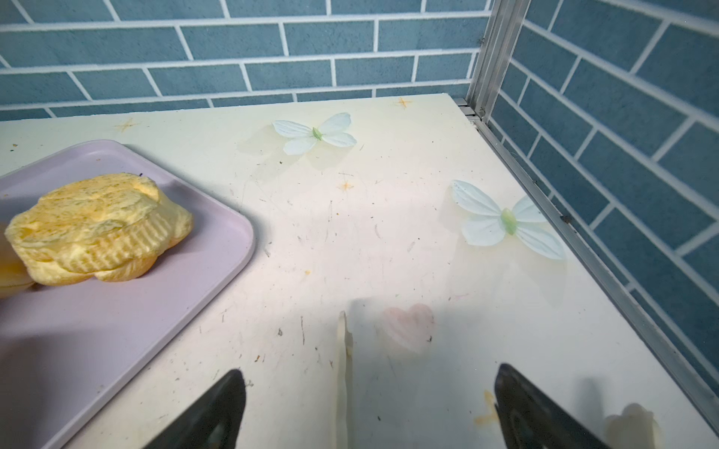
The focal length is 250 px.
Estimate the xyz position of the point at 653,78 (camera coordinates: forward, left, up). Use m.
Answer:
(0.214, -0.244, 0.126)

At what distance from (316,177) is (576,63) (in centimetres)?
30.9

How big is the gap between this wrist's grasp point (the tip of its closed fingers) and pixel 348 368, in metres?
0.070

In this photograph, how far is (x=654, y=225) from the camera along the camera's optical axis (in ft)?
0.731

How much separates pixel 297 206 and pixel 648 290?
333 mm

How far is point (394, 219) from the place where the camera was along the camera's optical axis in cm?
23.6

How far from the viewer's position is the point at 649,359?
0.540 ft

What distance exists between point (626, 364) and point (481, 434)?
111 millimetres

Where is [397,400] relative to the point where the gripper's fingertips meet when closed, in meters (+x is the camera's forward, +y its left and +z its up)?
(0.054, -0.019, -0.040)

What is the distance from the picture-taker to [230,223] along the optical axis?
0.736 ft

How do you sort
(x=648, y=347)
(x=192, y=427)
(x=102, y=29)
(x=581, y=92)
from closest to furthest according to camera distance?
(x=192, y=427) < (x=648, y=347) < (x=581, y=92) < (x=102, y=29)

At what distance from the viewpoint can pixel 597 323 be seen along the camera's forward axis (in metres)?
0.179

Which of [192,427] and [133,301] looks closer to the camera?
[192,427]

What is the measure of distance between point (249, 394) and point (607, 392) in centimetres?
21.5

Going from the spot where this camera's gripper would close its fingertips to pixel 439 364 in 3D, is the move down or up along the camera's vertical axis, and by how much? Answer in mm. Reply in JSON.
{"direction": "down", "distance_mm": 26}

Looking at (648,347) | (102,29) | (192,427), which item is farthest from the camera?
(102,29)

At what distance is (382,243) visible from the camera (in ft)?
0.717

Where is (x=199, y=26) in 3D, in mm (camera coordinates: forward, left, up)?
(312, 205, 241)

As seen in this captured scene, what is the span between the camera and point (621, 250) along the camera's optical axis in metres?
0.251

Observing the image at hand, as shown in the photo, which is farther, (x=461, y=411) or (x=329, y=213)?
(x=329, y=213)

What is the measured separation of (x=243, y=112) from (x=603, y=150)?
43.1 centimetres

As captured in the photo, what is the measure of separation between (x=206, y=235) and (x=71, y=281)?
80 mm

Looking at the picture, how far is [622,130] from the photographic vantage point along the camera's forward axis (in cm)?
24.1

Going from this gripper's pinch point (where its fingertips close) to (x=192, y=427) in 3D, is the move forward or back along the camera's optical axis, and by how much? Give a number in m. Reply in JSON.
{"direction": "back", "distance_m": 0.024}

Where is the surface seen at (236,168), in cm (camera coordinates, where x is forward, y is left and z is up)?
(27.7, 14.1, 6.8)

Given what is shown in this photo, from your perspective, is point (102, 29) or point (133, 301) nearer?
point (133, 301)

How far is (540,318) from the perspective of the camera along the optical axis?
180 mm
